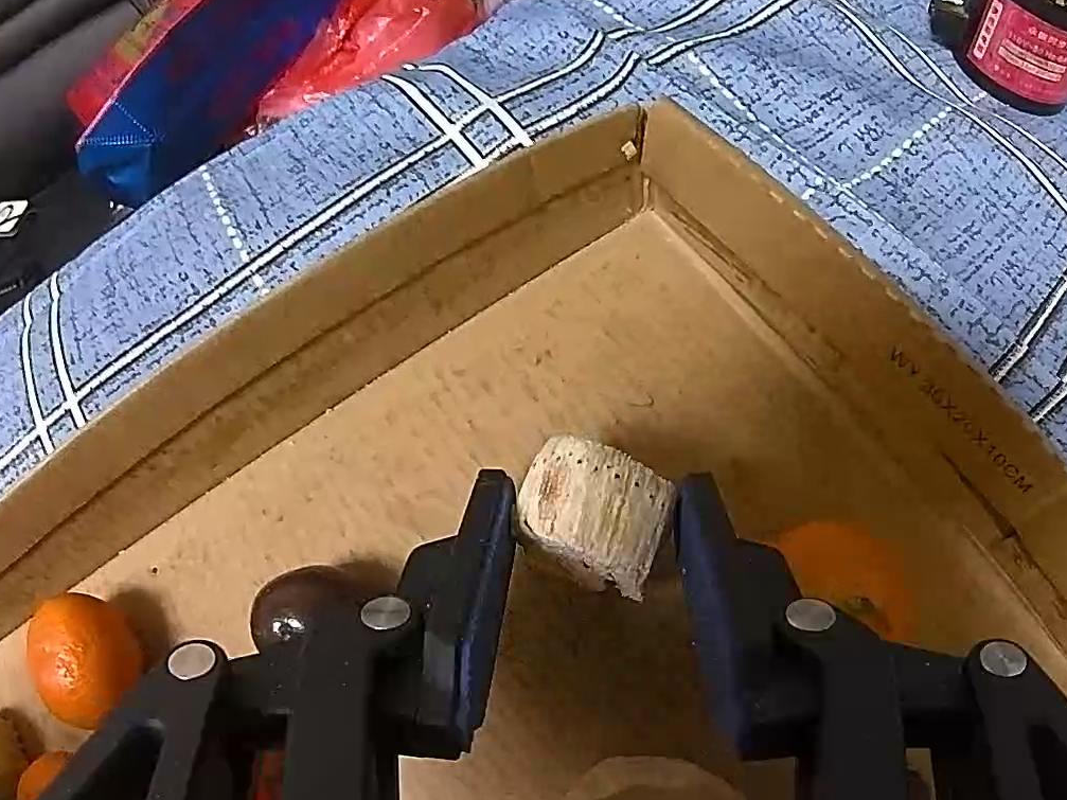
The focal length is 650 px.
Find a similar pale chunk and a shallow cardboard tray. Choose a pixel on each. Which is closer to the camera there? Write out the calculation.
Similar pale chunk: at (589, 509), depth: about 10.7 cm
Shallow cardboard tray: at (625, 284), depth: about 16.6 cm
Depths: 10.7 < 16.6
Closer to the camera: similar pale chunk
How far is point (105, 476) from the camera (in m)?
0.12
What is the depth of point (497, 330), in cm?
16.1
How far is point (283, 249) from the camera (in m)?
0.17
